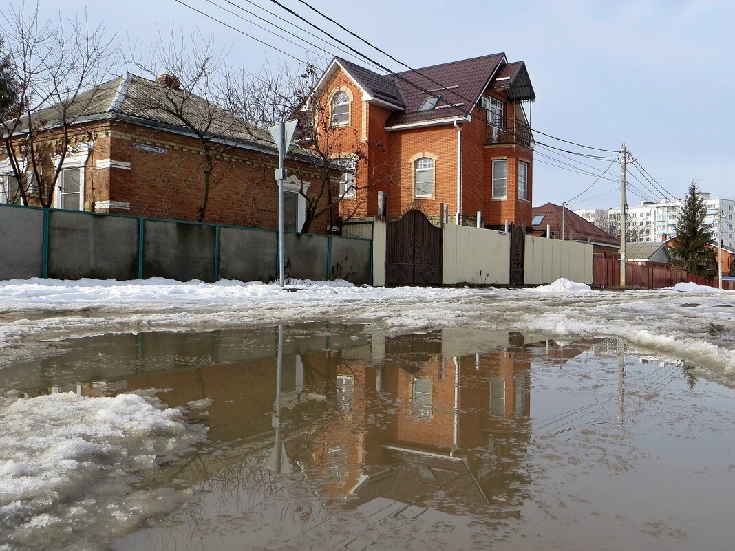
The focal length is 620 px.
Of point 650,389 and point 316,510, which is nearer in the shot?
point 316,510

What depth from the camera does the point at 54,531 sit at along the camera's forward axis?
1.94 meters

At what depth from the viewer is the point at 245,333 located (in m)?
7.10

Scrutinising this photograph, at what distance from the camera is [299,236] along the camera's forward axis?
18.5 m

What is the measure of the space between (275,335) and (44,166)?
15.3 m

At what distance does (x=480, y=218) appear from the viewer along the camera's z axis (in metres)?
30.1

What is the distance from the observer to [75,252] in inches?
549

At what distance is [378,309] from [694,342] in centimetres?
548

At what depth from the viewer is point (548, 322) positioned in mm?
8939

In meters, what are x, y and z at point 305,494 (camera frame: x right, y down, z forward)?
(-0.23, 0.82, 2.33)

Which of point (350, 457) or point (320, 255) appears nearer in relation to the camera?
point (350, 457)

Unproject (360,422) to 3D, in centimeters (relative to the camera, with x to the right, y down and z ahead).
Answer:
(-4, 80, 336)

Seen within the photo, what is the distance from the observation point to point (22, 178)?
59.4 ft

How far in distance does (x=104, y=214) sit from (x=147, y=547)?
13700mm

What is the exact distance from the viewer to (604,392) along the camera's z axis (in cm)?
423

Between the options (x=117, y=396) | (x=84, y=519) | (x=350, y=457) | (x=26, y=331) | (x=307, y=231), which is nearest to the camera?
(x=84, y=519)

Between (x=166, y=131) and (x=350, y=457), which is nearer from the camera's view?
(x=350, y=457)

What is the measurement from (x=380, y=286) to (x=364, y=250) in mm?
1330

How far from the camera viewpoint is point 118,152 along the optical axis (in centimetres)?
1731

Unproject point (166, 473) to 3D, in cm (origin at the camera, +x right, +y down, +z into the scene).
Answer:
(-81, 80, 250)

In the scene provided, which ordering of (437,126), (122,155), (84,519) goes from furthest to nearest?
(437,126) → (122,155) → (84,519)

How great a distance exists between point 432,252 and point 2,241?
14.2m

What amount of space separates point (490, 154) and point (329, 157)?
12.1m
